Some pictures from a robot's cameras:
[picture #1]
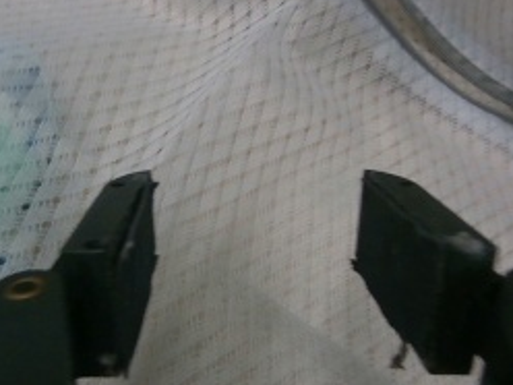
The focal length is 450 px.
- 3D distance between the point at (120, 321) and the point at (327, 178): 10.2 centimeters
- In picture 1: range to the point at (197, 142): 15.2 centimeters
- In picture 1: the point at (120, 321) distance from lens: 7.1 centimeters
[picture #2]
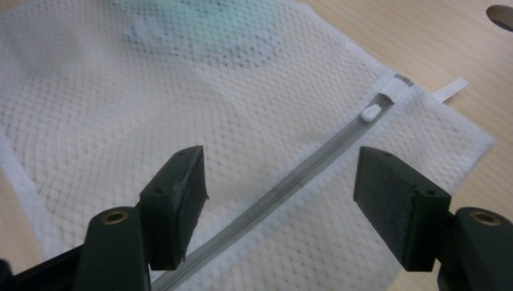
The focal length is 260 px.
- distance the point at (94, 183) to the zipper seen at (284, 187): 13.2 centimeters
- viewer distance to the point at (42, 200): 17.3 centimeters
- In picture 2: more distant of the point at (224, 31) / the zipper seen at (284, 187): the point at (224, 31)
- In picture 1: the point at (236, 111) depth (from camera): 15.8 centimeters
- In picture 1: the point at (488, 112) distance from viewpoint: 18.0 centimeters
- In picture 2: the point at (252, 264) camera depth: 16.1 centimeters
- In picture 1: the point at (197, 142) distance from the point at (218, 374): 7.3 centimeters
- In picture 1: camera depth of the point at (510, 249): 15.8 centimeters
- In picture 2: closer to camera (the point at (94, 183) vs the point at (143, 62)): the point at (94, 183)
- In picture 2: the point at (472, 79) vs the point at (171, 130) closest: the point at (171, 130)
